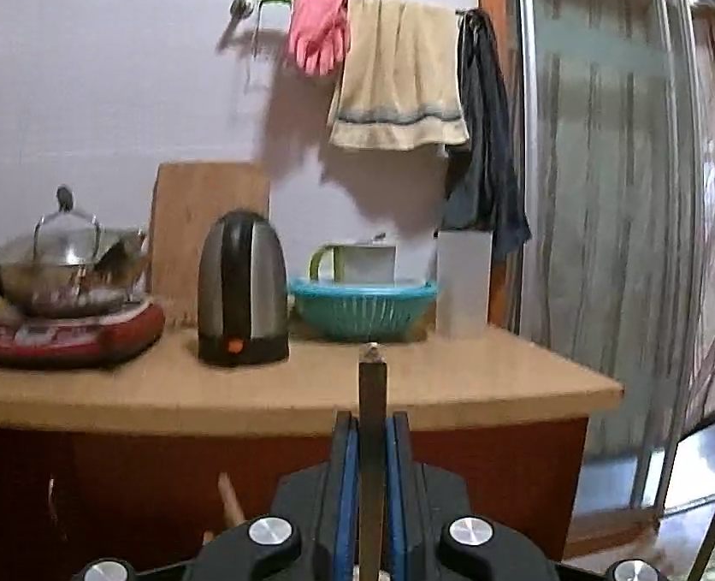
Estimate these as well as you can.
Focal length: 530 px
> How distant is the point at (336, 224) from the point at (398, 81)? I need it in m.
0.349
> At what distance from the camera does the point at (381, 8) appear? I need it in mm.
1056
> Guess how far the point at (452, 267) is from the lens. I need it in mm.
1018
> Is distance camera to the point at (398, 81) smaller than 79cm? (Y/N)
N.
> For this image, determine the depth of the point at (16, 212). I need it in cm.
105.1
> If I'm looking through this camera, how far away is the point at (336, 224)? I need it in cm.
118.7
